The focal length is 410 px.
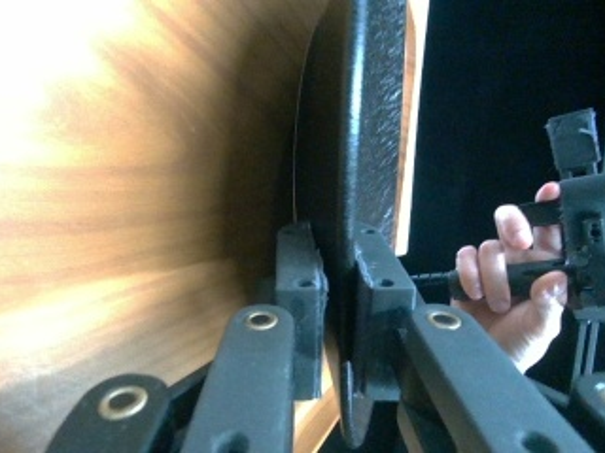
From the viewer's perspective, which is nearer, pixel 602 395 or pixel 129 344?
pixel 602 395

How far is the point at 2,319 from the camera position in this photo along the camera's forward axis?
0.060 m

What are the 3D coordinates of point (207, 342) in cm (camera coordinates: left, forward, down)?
(2.7, 11.5, 3.3)

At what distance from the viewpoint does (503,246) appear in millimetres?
286

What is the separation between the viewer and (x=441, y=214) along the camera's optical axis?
1.093 meters

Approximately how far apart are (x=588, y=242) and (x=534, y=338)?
3.31 inches

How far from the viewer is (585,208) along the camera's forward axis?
20.5 centimetres

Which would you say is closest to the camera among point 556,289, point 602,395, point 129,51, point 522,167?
point 602,395

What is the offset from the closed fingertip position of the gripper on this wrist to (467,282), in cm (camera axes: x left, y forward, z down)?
(-11.0, 18.2, 3.3)

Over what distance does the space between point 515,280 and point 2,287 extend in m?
0.286

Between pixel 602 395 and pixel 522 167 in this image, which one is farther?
pixel 522 167

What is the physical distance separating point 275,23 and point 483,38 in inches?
41.94

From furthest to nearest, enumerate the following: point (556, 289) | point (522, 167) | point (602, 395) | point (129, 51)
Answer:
1. point (522, 167)
2. point (556, 289)
3. point (129, 51)
4. point (602, 395)

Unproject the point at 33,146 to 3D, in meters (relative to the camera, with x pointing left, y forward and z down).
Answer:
(0.042, 0.062, -0.012)

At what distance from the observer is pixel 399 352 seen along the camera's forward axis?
0.247ft

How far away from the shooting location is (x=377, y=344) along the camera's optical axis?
7.8cm

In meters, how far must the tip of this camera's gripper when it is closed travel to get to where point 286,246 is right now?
0.019

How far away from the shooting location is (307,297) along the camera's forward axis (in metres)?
0.078

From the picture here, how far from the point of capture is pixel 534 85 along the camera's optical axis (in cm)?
97.8

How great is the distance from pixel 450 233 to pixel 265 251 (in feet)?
3.381

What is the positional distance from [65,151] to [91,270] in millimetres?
22

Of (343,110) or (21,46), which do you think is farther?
(343,110)

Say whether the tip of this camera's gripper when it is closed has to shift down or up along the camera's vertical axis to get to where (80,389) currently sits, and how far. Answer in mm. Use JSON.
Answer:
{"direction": "down", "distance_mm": 24}

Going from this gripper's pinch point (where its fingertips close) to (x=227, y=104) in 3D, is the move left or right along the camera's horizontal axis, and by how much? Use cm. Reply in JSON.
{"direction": "left", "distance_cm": 2.8}

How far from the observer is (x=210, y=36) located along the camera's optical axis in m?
0.100

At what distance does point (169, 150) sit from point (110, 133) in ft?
0.055

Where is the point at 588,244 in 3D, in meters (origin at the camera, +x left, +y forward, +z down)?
(-0.147, 0.213, 0.009)
